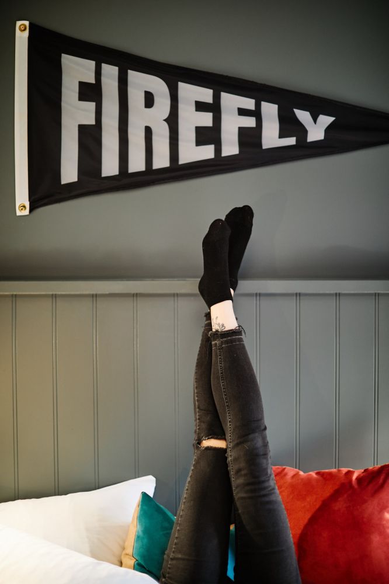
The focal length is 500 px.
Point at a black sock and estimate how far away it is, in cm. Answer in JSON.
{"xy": [216, 264], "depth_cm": 127.6}
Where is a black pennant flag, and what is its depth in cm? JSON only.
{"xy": [155, 120], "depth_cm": 140.7}
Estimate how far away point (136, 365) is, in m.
1.40
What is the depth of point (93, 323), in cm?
139.5
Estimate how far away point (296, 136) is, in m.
1.44
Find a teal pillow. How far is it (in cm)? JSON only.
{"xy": [155, 539], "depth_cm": 113.7}
